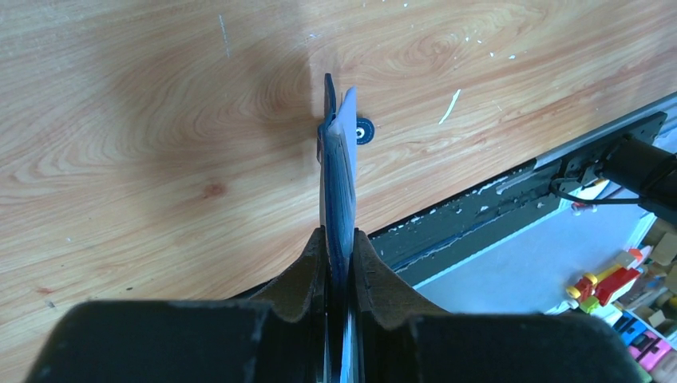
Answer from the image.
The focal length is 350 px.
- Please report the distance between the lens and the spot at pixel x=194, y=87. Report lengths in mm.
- 204 mm
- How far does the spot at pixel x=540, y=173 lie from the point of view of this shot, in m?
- 0.440 m
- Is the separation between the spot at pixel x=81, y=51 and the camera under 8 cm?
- no
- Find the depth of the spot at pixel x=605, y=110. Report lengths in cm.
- 42.6 cm
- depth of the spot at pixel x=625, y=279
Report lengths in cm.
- 79.0 cm
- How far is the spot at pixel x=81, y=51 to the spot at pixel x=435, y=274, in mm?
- 419 mm
